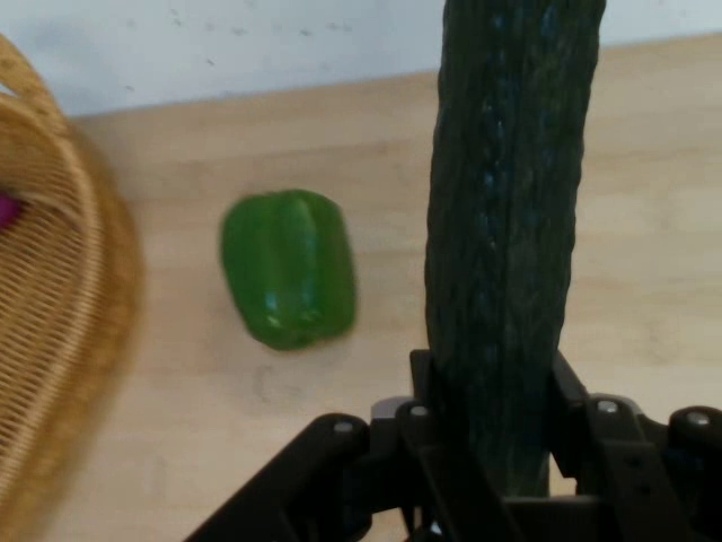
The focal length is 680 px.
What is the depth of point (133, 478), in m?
0.416
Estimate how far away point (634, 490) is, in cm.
10.2
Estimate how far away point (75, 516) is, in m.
0.417
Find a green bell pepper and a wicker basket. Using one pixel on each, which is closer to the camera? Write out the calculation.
Green bell pepper: pixel (289, 269), depth ≈ 36.3 cm
Wicker basket: pixel (51, 328), depth ≈ 43.9 cm
Depths: 36.3 < 43.9
Closer to the camera: green bell pepper
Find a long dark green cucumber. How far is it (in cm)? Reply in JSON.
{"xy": [509, 204], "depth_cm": 14.0}
